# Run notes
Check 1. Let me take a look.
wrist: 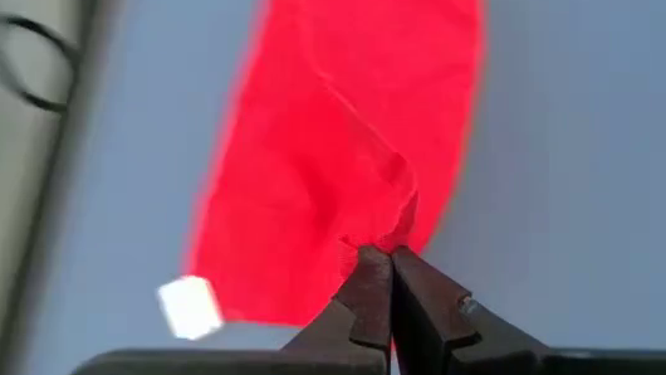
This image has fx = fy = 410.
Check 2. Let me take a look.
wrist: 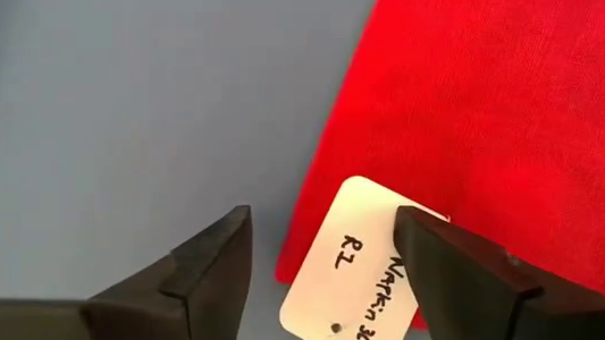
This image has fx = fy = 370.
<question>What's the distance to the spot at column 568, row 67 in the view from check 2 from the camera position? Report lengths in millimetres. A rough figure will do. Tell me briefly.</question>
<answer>Close to 108 millimetres.</answer>
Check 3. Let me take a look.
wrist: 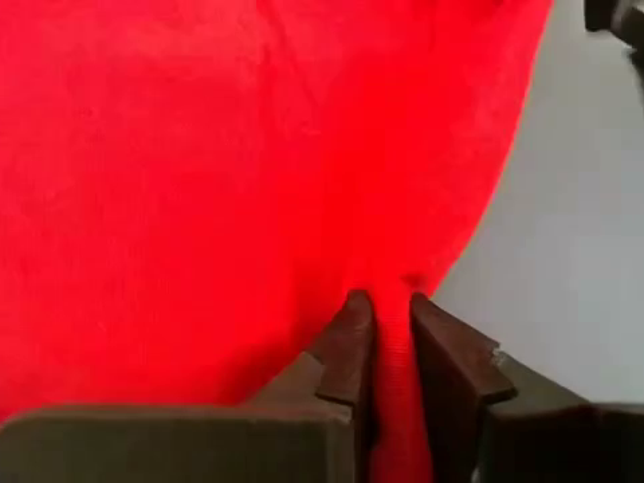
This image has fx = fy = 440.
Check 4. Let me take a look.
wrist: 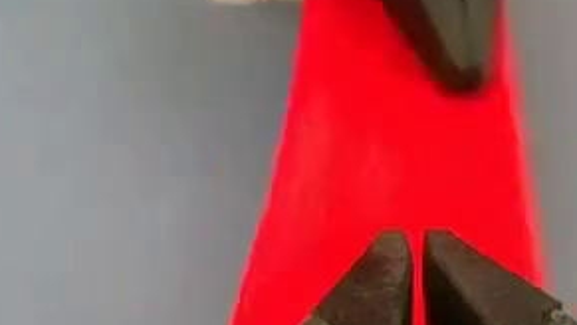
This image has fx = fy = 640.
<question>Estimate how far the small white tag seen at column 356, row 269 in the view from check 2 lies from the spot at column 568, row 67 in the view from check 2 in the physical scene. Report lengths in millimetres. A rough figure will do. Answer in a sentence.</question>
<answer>I'd say 87 millimetres.</answer>
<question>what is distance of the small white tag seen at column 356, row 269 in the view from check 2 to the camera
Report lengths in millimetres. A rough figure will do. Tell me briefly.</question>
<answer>Approximately 111 millimetres.</answer>
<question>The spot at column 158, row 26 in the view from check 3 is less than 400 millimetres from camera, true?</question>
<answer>yes</answer>
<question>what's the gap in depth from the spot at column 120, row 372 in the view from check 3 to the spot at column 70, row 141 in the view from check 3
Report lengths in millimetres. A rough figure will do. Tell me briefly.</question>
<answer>25 millimetres behind.</answer>
